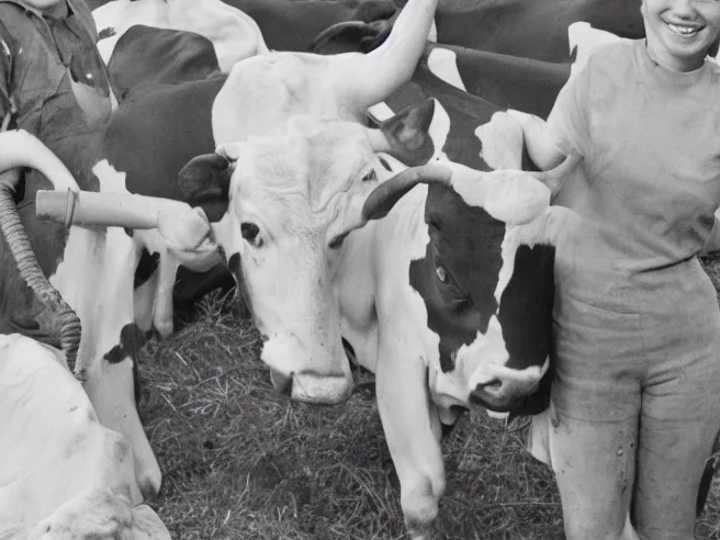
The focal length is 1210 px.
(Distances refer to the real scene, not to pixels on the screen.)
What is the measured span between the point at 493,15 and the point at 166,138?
4860 millimetres

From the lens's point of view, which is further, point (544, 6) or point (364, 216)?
point (544, 6)

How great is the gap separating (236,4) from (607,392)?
267 inches

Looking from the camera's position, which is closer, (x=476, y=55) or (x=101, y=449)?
(x=101, y=449)

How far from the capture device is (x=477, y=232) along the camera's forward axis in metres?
3.02

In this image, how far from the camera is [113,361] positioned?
3.36m

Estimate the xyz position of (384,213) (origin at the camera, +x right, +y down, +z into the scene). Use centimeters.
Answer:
(7, -15, 319)

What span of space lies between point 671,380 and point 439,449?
32.3 inches

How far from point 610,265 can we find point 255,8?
6.66 meters

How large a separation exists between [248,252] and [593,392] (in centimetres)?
93

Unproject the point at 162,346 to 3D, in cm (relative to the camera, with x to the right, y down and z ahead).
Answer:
(-90, 35, 548)

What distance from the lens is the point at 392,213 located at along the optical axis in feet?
11.8

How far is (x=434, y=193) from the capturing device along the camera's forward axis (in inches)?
124

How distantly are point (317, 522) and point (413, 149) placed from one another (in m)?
1.32

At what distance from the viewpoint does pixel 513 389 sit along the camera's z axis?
3.01 metres

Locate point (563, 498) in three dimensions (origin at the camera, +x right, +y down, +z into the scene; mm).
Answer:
(527, 592, 3146)

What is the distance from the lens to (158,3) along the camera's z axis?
310 inches

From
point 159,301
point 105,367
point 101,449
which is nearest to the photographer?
point 101,449

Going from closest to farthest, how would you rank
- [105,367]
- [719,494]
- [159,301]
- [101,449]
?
1. [101,449]
2. [105,367]
3. [719,494]
4. [159,301]

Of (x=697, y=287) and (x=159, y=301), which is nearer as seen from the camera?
(x=697, y=287)

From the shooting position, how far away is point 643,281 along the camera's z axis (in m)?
2.95

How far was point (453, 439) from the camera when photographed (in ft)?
14.4

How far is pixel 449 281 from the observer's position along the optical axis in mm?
3158
